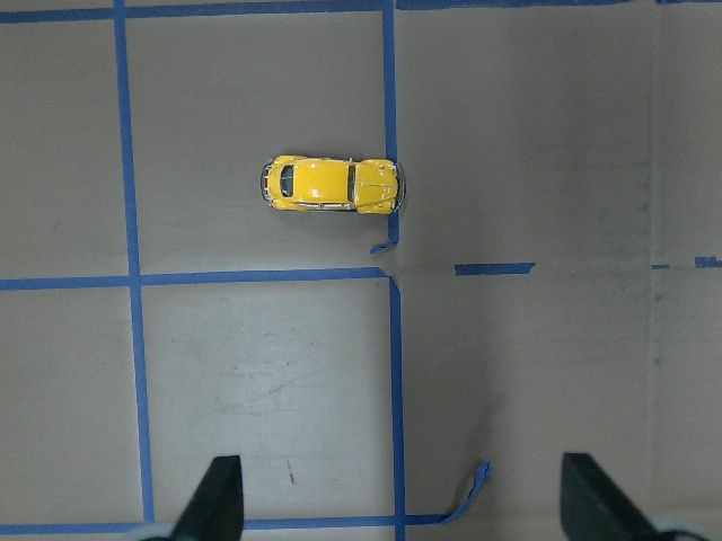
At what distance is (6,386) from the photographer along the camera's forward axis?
0.493m

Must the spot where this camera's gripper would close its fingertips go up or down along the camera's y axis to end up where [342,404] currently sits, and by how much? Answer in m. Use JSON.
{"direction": "down", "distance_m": 0.069}

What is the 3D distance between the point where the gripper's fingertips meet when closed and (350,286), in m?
0.331

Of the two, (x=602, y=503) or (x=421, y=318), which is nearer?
(x=602, y=503)

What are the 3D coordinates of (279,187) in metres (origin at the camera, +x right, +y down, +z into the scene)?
(-0.075, -0.071, 0.451)

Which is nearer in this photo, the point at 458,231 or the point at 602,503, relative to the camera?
the point at 602,503

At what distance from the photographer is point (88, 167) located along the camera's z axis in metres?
0.478

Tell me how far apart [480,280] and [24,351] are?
1.424ft

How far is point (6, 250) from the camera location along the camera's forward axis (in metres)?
0.483

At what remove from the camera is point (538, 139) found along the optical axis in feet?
1.569

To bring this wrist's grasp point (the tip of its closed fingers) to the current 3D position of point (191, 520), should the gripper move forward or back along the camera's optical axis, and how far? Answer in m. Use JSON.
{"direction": "back", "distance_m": 0.049}

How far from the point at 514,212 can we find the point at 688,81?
0.198 m

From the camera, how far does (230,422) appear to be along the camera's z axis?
496 mm

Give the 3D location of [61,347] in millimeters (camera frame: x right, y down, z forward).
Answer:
(-286, 73, 490)

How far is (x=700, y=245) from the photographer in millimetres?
486

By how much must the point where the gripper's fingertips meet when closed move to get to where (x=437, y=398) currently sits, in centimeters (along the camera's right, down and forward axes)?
(5.6, 6.4, 33.5)

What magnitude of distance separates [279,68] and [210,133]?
0.283 ft

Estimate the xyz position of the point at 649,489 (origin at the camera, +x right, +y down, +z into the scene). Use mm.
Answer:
(274, 213, 502)

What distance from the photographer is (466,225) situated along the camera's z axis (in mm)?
484

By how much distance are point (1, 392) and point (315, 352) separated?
0.988 ft

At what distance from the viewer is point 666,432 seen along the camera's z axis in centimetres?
49.8

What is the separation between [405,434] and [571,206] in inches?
10.40

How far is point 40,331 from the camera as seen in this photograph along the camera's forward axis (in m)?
0.489

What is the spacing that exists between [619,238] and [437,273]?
0.567 feet
